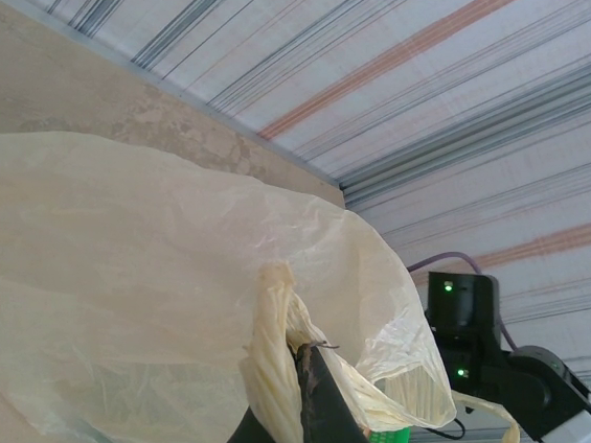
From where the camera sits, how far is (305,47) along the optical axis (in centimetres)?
59.8

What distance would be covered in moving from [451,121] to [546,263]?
320 millimetres

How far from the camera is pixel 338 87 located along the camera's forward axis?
68.4 cm

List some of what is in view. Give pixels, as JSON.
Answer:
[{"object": "plastic bag", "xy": [117, 290]}]

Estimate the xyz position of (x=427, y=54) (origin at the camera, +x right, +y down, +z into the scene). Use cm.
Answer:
(20.7, -26.2, 64.2)

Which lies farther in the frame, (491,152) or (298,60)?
(491,152)

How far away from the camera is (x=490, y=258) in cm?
78.1

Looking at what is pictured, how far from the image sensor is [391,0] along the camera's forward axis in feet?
1.78

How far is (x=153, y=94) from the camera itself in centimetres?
55.4

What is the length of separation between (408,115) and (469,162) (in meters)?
0.17

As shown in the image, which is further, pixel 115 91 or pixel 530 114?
pixel 530 114

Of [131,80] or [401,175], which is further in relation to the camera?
[401,175]

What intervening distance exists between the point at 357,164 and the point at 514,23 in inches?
16.07

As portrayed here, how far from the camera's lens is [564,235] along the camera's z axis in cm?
71.8

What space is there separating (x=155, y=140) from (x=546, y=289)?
2.258 ft

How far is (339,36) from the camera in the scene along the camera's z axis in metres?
0.59

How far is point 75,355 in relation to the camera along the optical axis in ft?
1.07

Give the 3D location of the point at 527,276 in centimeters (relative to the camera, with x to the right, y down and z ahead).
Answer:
(41.9, 9.9, 73.6)
